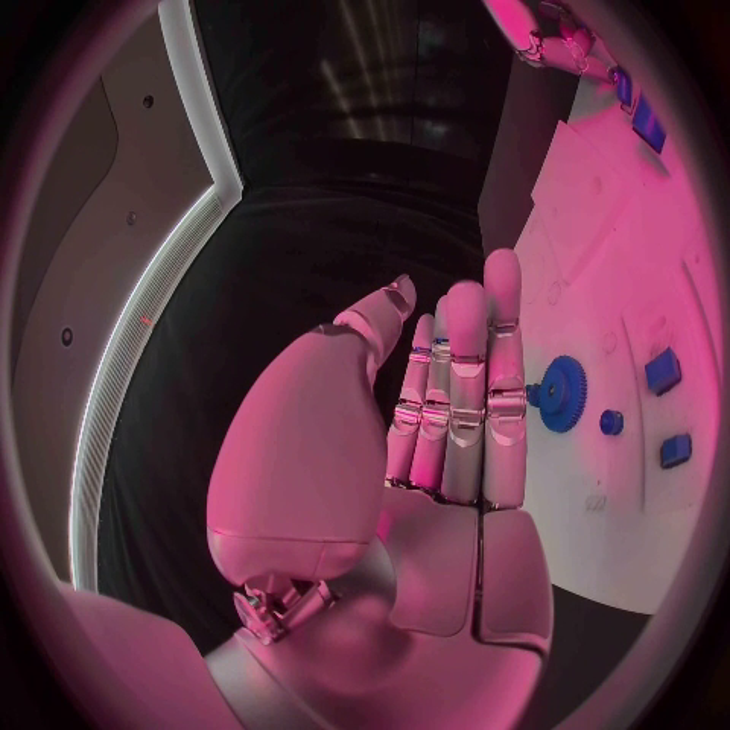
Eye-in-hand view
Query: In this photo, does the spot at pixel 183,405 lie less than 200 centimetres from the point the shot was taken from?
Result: Yes
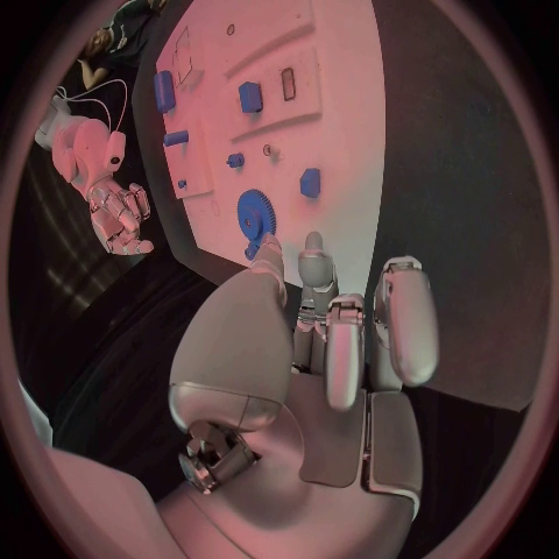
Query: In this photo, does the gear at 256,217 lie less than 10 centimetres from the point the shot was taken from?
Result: No
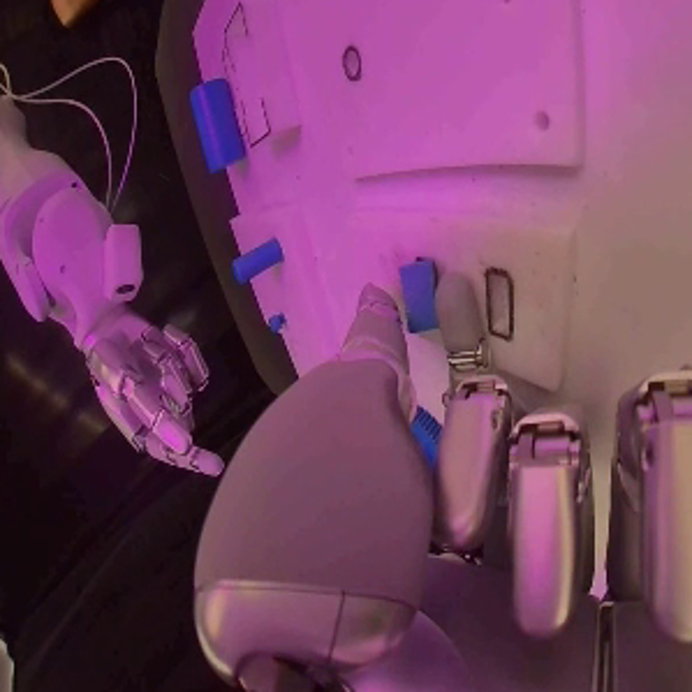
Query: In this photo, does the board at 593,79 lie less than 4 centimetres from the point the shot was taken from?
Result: No
